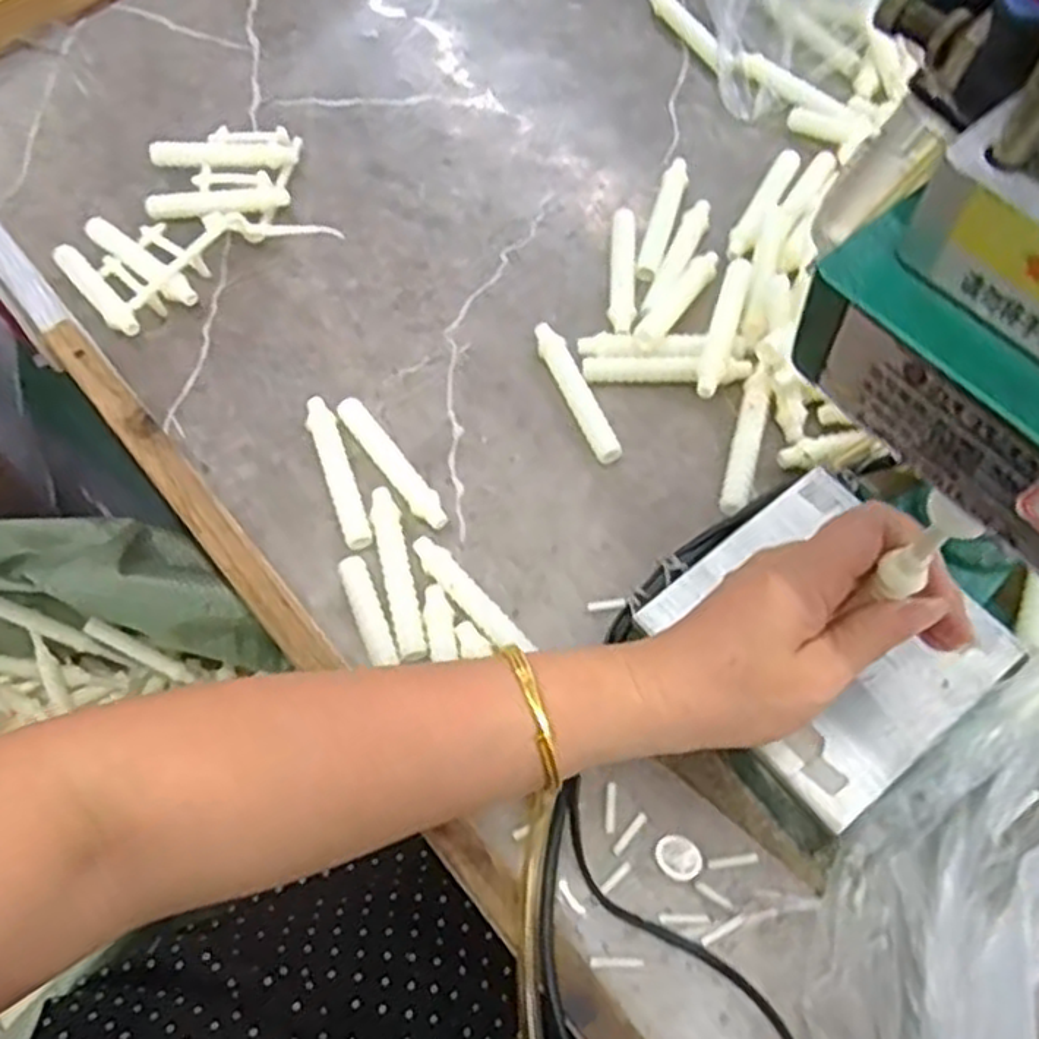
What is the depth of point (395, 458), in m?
0.486
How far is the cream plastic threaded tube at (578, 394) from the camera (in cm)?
50.9
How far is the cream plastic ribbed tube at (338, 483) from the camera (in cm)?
49.1
